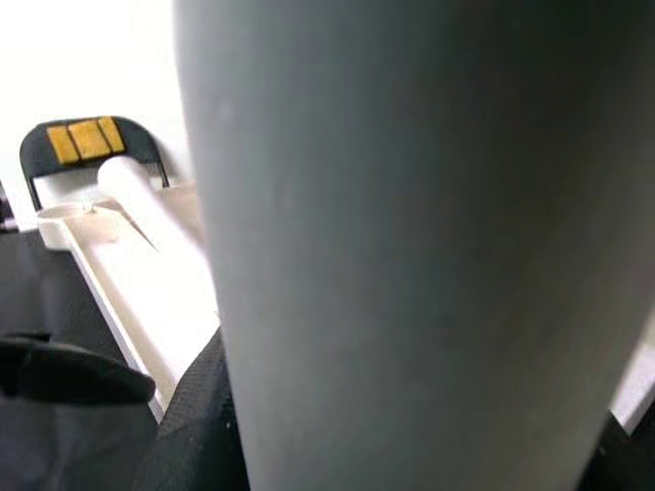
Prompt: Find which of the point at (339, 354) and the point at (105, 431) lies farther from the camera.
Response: The point at (105, 431).

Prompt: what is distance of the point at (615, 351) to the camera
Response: 0.056 m.

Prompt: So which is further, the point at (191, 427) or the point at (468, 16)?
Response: The point at (191, 427).

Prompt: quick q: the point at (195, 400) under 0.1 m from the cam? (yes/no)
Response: Yes.

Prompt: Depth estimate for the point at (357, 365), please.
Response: 0.052 m.

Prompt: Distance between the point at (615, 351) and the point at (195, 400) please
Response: 0.061 m.

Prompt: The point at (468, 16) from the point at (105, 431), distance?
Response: 0.239 m.

